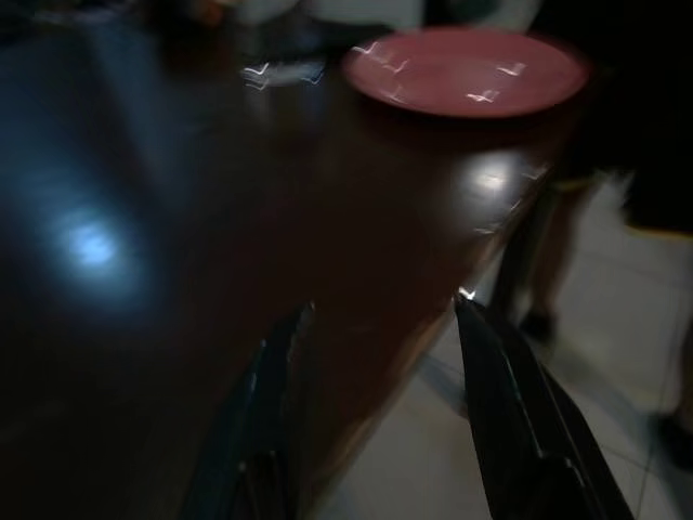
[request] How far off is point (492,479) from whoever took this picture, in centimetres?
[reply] About 8.0 centimetres.
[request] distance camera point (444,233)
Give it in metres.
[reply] It's about 0.273 metres away.
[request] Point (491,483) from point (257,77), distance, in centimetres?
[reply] approx 51.0 centimetres
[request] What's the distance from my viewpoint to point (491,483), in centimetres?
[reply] I'd say 8.1 centimetres.
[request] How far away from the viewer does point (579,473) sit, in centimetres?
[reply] About 6.3 centimetres.
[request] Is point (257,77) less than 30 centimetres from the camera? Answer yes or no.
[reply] No
